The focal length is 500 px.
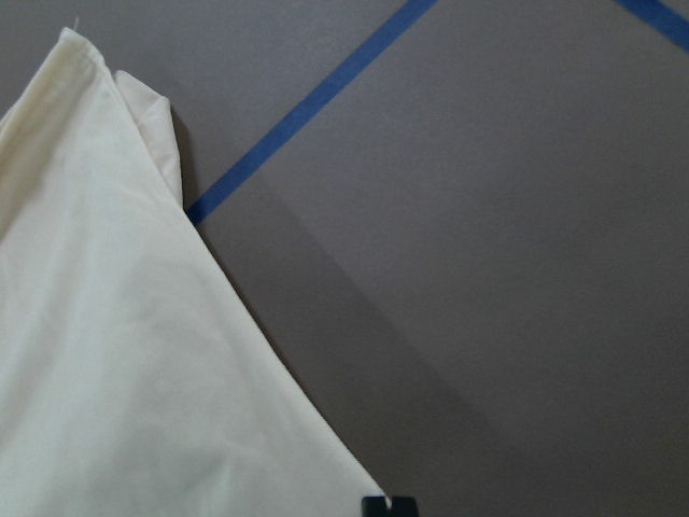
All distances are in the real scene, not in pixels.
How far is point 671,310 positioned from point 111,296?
0.725 ft

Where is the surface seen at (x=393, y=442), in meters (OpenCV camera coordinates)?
(0.018, 0.070, 0.188)

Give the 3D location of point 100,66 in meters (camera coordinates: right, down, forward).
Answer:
(-0.124, -0.097, 0.252)

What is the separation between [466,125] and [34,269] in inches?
8.36

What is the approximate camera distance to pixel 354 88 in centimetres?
22.2

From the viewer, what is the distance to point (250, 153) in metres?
0.229

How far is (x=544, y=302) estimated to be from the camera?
7.24 inches

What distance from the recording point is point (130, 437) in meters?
0.203

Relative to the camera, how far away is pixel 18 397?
0.726 ft

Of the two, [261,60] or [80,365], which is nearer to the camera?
[80,365]

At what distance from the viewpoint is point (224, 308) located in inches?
8.10

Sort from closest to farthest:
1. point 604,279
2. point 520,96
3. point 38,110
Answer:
point 604,279
point 520,96
point 38,110

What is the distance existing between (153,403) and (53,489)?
0.060 meters

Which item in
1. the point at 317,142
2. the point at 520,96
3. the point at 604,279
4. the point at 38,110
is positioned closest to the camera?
the point at 604,279

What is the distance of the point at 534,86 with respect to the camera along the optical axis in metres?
0.201

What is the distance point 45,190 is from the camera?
0.250m

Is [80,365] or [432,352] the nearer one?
[432,352]

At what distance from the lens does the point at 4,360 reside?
22.7cm

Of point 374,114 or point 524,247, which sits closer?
point 524,247

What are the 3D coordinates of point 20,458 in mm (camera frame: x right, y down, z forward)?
(-142, 88, 216)

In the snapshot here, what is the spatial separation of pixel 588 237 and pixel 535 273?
23mm

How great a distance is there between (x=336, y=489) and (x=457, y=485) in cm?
4.4

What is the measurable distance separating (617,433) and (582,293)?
0.049m
